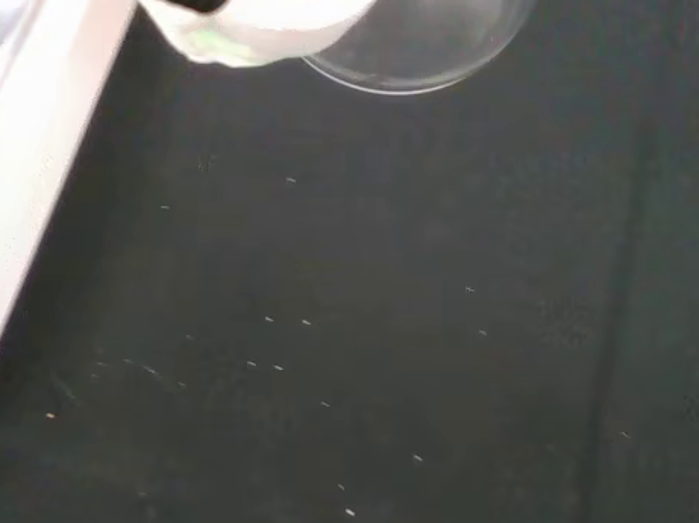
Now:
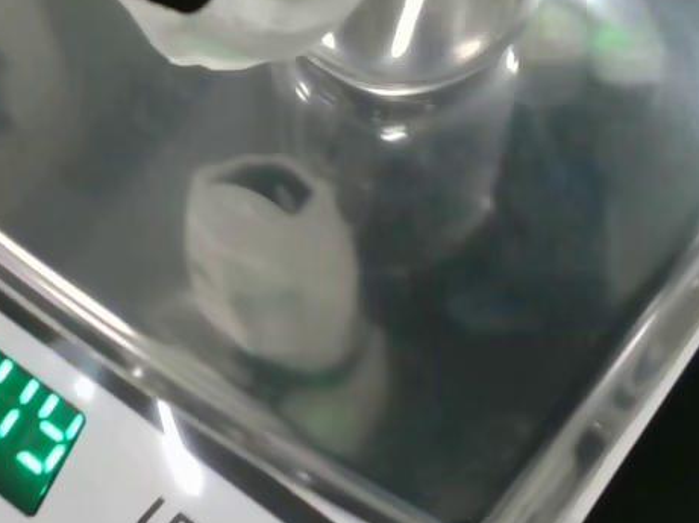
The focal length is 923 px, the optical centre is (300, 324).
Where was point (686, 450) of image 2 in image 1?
[93, 214]
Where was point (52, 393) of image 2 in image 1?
out of view
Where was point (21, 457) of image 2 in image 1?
out of view
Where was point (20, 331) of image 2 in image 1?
out of view
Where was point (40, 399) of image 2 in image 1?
out of view
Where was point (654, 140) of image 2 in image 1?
out of view
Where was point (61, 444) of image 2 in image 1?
out of view
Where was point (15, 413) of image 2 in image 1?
out of view
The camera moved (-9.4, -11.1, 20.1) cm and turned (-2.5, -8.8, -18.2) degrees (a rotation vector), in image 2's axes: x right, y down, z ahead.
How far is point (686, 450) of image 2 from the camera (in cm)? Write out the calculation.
Same point in image 1: (93, 214)
Lens distortion: small
With the camera's turn undone = (93, 214) rotated by (2.5, 8.8, 18.2) degrees = (285, 140)
Disparity in x = 285 - 686 = -401 px
Pixels from centre = 285 - 300 = -15 px
Depth = (focal length * move right - pixels from centre * move ahead) / disparity = (923 * (-9.4) - (-15) * 20.1) / (-401) = (-8676.2 - (-301.5)) / (-401) = -8374.7 / (-401) = 20.9 cm
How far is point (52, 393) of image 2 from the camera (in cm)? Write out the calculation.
Same point in image 1: out of view, so can't triangulate
Estimated depth ~ 17.7 cm
